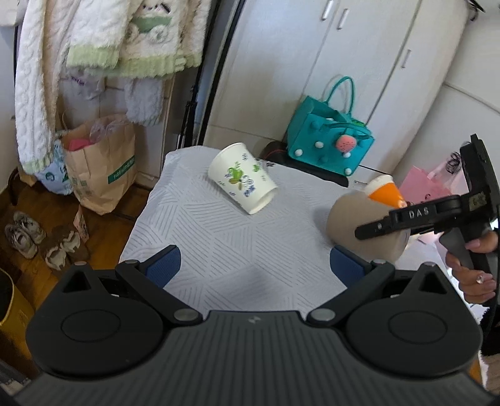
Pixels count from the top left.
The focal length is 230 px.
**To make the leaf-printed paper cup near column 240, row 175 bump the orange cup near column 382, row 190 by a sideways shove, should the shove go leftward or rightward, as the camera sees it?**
Rightward

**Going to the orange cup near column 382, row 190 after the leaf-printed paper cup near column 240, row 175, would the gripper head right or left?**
Right

